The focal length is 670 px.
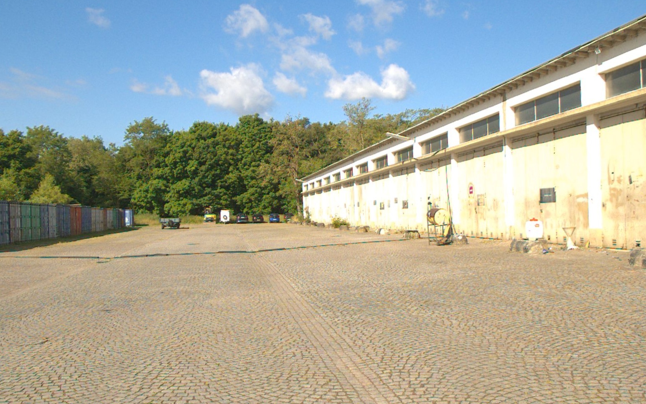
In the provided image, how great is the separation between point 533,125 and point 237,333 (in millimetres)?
16978

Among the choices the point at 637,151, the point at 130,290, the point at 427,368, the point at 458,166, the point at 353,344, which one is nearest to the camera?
the point at 427,368

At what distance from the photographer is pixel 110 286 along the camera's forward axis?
15114 millimetres

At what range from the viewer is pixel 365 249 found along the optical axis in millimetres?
26050

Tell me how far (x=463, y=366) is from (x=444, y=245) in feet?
61.9

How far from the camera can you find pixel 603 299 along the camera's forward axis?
1004 centimetres

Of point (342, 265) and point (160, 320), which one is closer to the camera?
point (160, 320)

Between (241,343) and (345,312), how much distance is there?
2.71 m

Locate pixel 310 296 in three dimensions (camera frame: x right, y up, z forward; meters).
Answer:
(-0.23, -1.69, 12.53)

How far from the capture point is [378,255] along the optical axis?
72.9ft

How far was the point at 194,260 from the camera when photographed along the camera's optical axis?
24.0 metres

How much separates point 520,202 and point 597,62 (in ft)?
22.2

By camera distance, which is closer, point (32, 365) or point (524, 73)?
point (32, 365)

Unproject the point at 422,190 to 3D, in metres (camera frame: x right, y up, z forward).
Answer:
(5.49, 0.61, 37.17)

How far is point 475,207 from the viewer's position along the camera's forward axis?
29407mm

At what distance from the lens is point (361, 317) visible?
9.72m

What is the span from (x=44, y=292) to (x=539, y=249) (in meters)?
13.0

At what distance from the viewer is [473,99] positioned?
92.2 feet

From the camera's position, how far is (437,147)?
34500 millimetres

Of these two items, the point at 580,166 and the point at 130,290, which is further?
the point at 580,166

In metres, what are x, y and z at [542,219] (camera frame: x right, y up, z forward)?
(7.54, -0.58, 23.30)

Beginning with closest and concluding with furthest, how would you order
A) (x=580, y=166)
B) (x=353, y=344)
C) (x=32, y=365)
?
(x=32, y=365)
(x=353, y=344)
(x=580, y=166)

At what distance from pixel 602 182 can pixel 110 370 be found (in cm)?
1674
